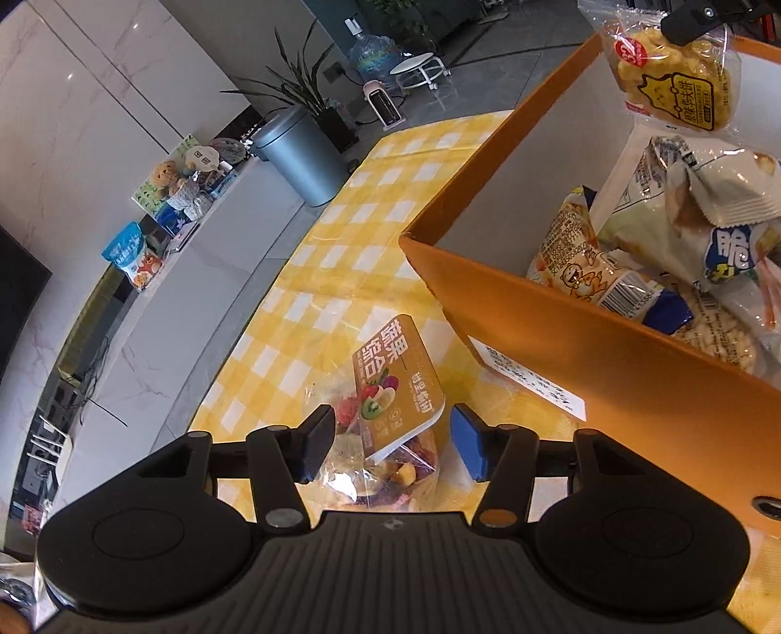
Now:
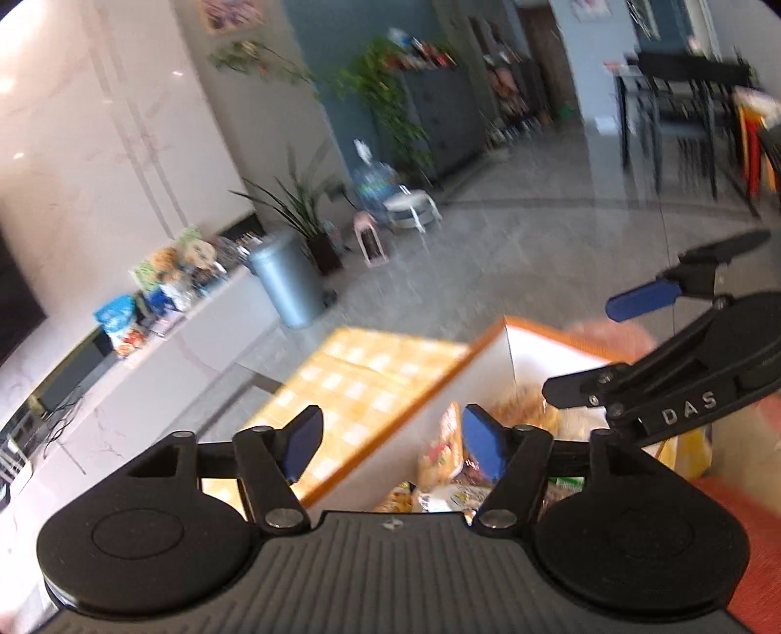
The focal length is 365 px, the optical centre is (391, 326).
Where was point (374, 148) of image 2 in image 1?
[364, 25]
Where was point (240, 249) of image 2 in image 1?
[245, 143]
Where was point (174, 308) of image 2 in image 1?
[187, 221]
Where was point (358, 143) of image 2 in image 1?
[348, 21]
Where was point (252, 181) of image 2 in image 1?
[242, 76]
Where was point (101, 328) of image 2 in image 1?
[113, 265]
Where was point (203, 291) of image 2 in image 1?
[213, 194]
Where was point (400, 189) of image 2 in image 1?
[403, 55]
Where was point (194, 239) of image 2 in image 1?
[192, 147]
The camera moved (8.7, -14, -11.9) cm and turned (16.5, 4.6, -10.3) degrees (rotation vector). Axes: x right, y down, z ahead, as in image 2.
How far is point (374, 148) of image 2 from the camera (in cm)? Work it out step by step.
Match in image 1: (364, 25)
Lens distortion: too large to triangulate
Depth: about 237.5 cm
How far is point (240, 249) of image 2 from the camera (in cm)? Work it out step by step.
Match in image 1: (245, 143)
Lens distortion: too large to triangulate
Depth: about 167.1 cm
